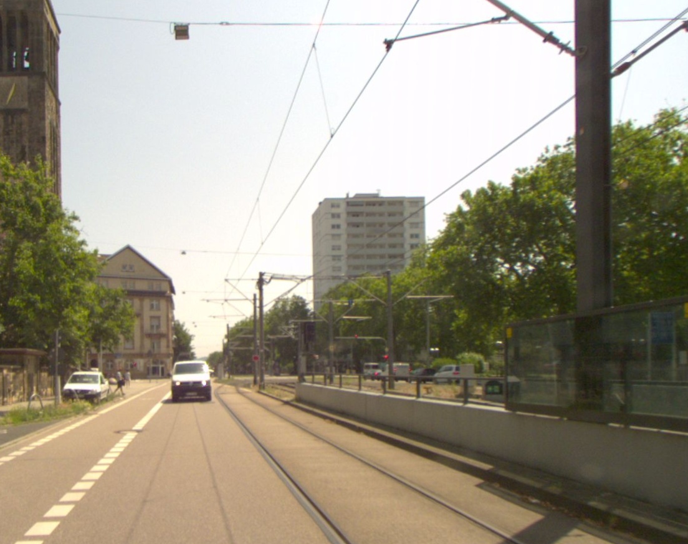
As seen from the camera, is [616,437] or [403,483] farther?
[403,483]

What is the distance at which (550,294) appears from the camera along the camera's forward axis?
171 feet

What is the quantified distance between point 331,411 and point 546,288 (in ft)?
123

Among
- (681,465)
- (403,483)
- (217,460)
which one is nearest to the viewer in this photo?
(681,465)

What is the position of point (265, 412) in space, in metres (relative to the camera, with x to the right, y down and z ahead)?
(-2.79, 4.90, 19.62)

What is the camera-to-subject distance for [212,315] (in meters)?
46.5

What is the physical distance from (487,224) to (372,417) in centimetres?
4051

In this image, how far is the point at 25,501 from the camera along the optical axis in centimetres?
634

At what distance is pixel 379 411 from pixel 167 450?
509 cm

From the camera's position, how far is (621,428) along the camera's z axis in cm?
635

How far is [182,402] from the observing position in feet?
83.0

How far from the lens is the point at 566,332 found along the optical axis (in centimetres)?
739

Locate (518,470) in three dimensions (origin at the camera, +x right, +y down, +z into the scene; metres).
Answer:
(2.20, 2.65, 8.03)

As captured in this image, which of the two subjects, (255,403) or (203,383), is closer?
(255,403)

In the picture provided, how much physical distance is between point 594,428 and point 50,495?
6.59 meters

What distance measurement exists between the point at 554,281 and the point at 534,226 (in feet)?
15.9

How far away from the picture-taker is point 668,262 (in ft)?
173

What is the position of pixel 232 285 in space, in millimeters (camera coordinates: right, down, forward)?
(-7190, 762, 36052)

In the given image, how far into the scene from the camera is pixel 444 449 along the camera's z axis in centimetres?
1019

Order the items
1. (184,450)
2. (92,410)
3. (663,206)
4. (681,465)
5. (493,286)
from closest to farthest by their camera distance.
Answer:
1. (681,465)
2. (184,450)
3. (92,410)
4. (663,206)
5. (493,286)

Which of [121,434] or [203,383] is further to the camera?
[203,383]

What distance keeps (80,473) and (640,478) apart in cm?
742

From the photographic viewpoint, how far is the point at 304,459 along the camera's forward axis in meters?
9.85
